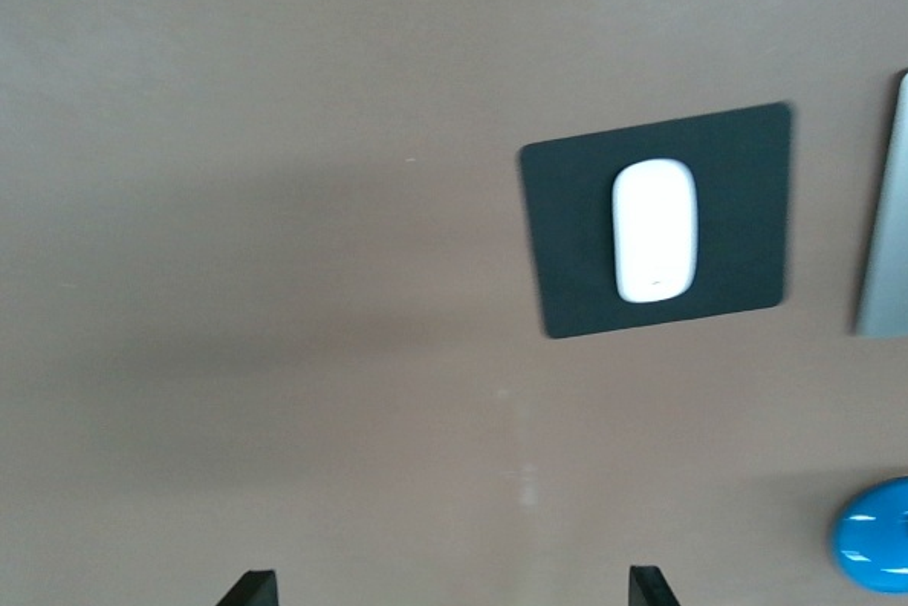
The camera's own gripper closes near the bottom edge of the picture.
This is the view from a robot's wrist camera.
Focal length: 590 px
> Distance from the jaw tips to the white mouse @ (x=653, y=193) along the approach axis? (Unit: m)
The white mouse @ (x=653, y=193) is 0.300 metres ahead.
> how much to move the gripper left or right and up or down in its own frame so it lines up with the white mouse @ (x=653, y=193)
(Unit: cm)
To center the white mouse @ (x=653, y=193) on the tool axis, the gripper moves 13.1 centimetres to the right and 15.8 centimetres up.
